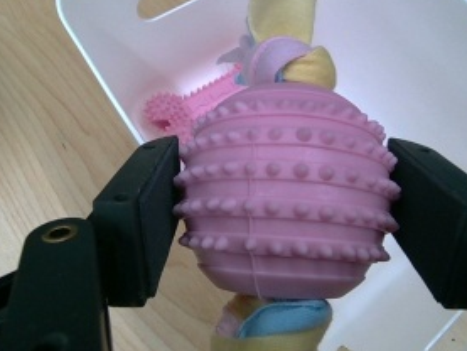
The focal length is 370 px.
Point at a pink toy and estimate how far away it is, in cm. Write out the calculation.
Location: (284, 179)
Opposite edges: (287, 83), (287, 297)
Size in the image = 297 - 83 = 214 px
Actual size: about 4.6 cm
Distance from the camera = focal length * actual size / size in the image = 370 * 4.6 / 214 = 8.0 cm
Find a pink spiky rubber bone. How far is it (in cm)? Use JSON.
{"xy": [172, 110], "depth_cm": 27.8}
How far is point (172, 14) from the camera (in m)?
0.25
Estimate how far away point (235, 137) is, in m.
0.08
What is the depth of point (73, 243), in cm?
6.3
